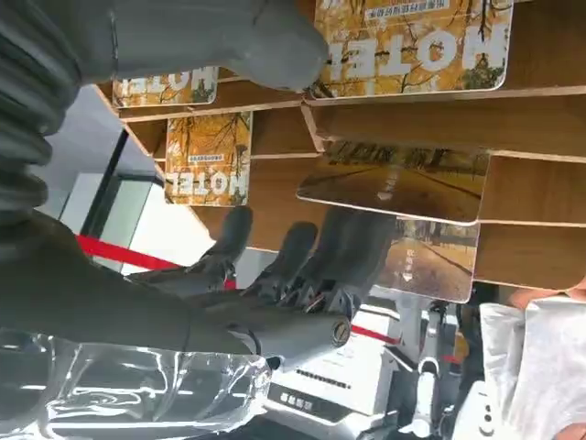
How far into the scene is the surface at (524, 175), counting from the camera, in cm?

14.2 cm

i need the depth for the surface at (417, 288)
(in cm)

17.4 cm

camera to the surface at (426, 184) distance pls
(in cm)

11.8 cm

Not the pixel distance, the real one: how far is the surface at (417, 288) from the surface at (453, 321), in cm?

202.8 cm

